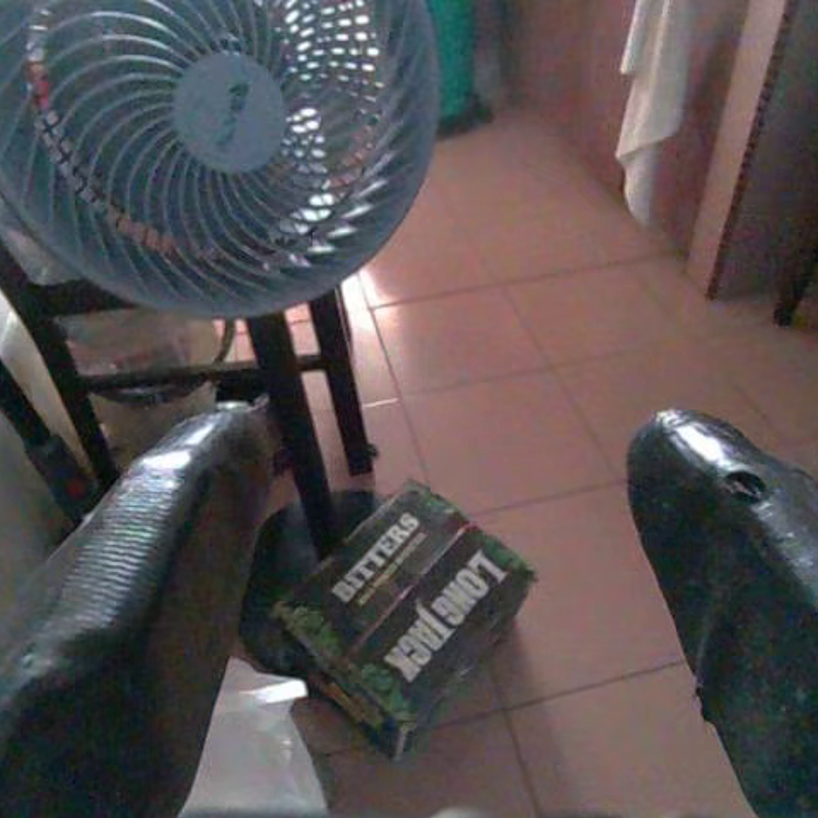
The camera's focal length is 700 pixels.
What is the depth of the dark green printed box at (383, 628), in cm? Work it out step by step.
Physical size ≈ 23.4 cm
Endpoints: (326, 694), (473, 525)
Size in pixels = √((473 − 326)² + (694 − 525)²) = 224 px
Distance from the camera = focal length × physical size ÷ size in pixels = 700 × 23.4 ÷ 224 = 73.1 cm
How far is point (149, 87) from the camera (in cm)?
33.8
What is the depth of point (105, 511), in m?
0.07
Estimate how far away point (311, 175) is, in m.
0.39
